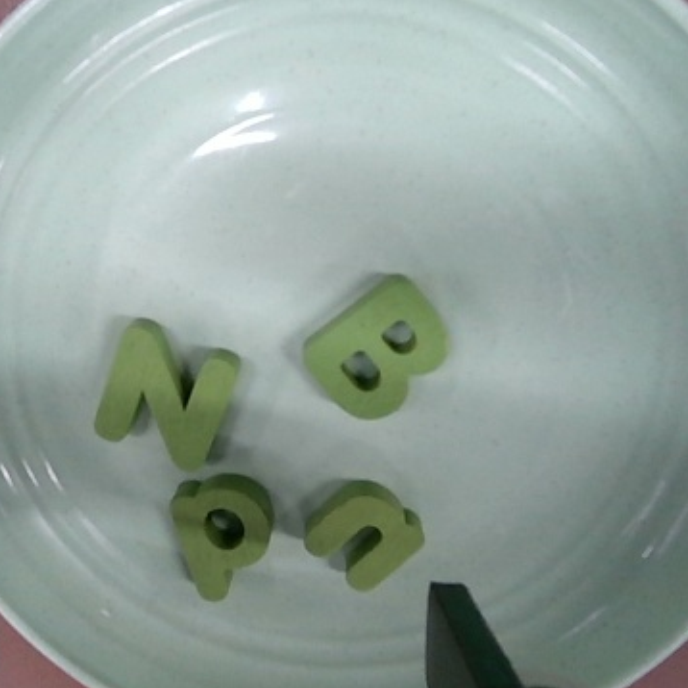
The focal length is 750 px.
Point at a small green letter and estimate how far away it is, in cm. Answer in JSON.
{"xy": [221, 516], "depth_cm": 19.5}
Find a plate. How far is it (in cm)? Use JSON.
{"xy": [302, 93], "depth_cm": 16.5}
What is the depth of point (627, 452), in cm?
17.8
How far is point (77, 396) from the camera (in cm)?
19.2
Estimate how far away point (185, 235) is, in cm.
17.7
